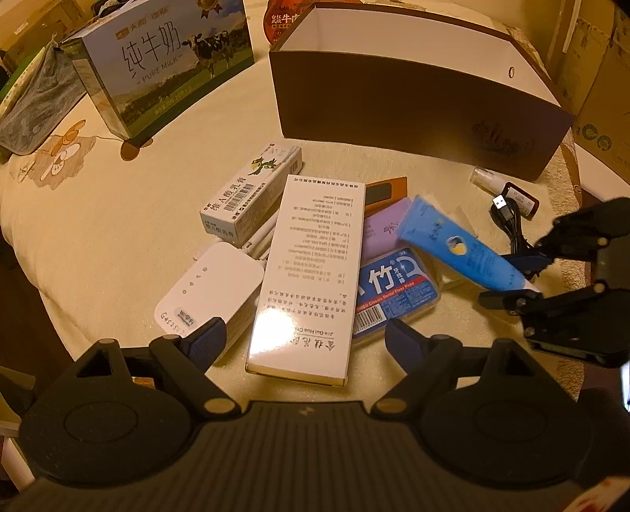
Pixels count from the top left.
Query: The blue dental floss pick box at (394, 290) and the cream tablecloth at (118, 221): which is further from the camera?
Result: the cream tablecloth
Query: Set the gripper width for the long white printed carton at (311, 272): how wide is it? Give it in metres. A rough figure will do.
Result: 0.06 m
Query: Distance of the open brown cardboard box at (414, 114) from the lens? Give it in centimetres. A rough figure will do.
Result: 27 cm
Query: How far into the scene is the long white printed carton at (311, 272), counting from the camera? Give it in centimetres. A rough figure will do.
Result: 18 cm
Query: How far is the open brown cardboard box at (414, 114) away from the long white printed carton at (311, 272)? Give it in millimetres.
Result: 211 mm
